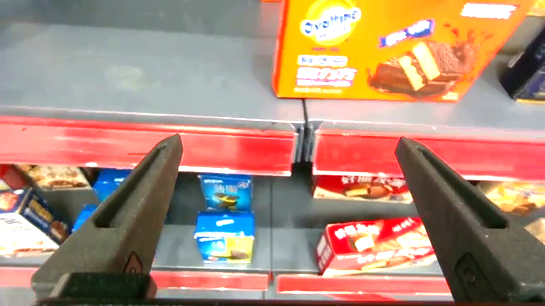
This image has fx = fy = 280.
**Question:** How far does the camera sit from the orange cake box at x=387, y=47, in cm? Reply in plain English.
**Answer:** About 21.5 centimeters from the camera.

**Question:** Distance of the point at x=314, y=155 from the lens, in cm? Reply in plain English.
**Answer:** Estimated at 24.2 centimeters.

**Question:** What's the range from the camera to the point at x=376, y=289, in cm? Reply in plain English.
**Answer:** 55.9 centimeters or so.

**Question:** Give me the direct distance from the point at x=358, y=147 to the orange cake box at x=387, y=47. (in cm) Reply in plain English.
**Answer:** Roughly 8.3 centimeters in a straight line.

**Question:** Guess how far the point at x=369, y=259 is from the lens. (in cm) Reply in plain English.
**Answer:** Its depth is about 49.5 centimeters.

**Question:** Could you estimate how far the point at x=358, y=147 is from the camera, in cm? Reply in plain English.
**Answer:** I'd estimate 23.9 centimeters.

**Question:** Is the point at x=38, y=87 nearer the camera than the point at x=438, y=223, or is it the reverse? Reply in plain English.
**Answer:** I'd say the point at x=438, y=223.

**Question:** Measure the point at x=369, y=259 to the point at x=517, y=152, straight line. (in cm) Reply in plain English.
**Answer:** Close to 32.0 centimeters.

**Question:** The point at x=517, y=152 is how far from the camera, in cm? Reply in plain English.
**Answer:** Around 24.2 centimeters.

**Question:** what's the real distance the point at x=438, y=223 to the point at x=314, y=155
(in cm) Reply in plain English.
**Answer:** 15.2 centimeters

